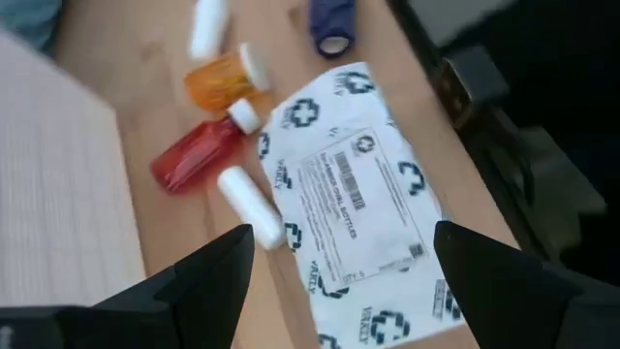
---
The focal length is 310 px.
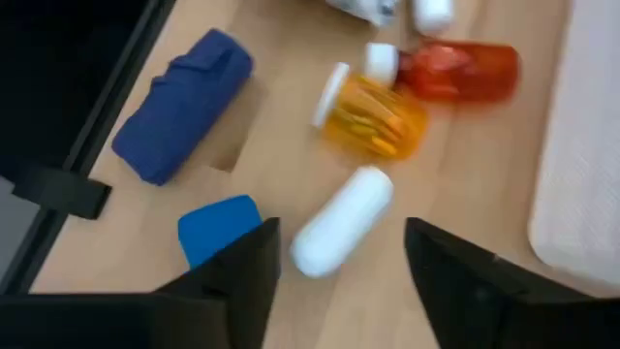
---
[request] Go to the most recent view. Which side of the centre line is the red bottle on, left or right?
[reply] Right.
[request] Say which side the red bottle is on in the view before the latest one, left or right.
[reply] Left.
